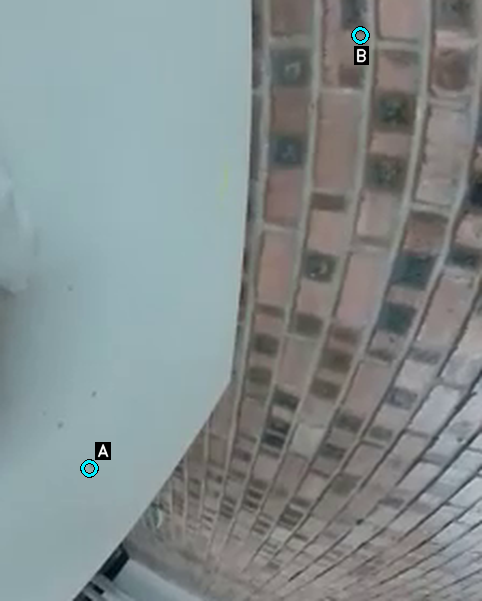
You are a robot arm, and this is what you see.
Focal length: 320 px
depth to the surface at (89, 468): 9.7 inches
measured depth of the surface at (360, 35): 11.5 inches
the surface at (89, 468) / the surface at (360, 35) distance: 19.9 inches
